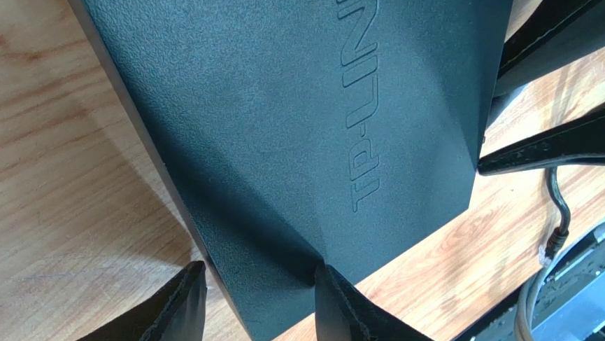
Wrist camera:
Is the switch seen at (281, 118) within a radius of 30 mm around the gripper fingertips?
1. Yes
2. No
2. No

